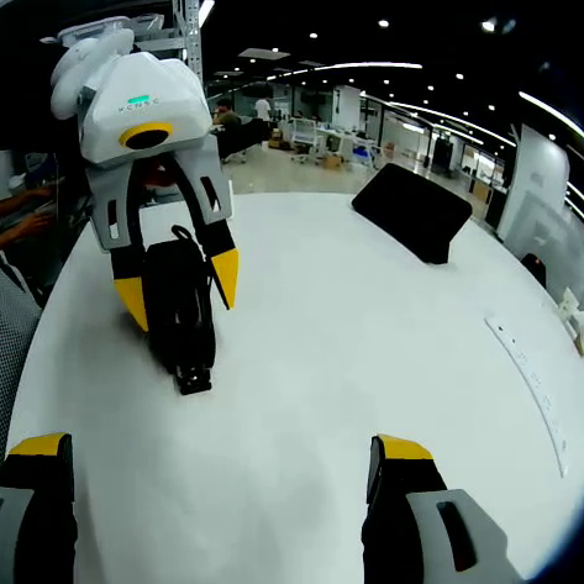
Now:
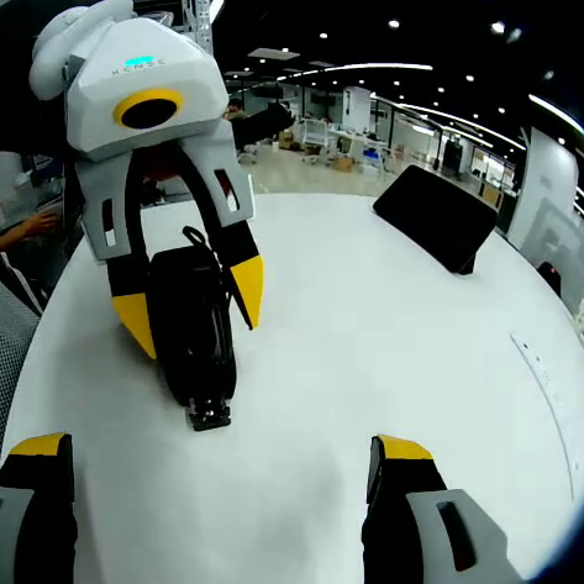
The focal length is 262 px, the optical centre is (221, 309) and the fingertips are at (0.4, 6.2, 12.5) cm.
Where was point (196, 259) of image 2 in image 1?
[184, 250]
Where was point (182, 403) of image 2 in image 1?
[170, 370]
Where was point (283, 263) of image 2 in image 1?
[263, 256]
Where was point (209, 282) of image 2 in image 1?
[194, 267]
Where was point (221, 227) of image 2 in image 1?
[205, 225]
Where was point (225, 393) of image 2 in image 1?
[206, 363]
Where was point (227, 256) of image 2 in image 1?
[209, 248]
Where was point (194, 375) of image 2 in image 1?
[182, 346]
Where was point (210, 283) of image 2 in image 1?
[195, 268]
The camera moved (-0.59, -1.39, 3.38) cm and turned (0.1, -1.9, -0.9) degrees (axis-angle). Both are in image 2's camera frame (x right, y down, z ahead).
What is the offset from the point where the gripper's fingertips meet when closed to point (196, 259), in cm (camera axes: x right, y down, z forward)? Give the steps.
Match in image 1: (184, 250)
Lens distortion: too large to triangulate
Estimated depth ≈ 14.9 cm
Right of the camera = (x − centre x) × depth / focal length = (196 − 221) × 14.9 / 262 = -1.4 cm
Down from the camera = (y − centre y) × depth / focal length = (259 − 309) × 14.9 / 262 = -2.8 cm
From the fingertips = (right, down, depth) − fingertips = (-1.4, -2.8, 14.9) − (0.4, 6.2, 12.5) = (-1.8, -9.0, 2.4) cm
Is that point where the fingertips would close? no
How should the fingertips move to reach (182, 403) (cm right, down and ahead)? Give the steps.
Match in image 1: (170, 370)
Lens distortion: small
Corrected for the turn = (170, 370) rotated by (-0.1, 1.9, 0.9) degrees = (178, 369)
Parallax in y = 369 − 403 = -34 px
Pixels from centre = 369 − 309 = 60 px
Depth = (focal length × move down − pixels from centre × move ahead) / parallax = (262 × (-1.39) − 60 × 3.38) / (-34) = (-364.18 − 202.8) / (-34) = -566.98 / (-34) = 16.7 cm
Right of the camera ≈ -2.7 cm
Down from the camera ≈ 6.3 cm
From the fingertips = (right, down, depth) − fingertips = (-2.7, 6.3, 16.7) − (0.4, 6.2, 12.5) = (-3.1, 0.1, 4.2) cm
Is that point where the fingertips would close? no
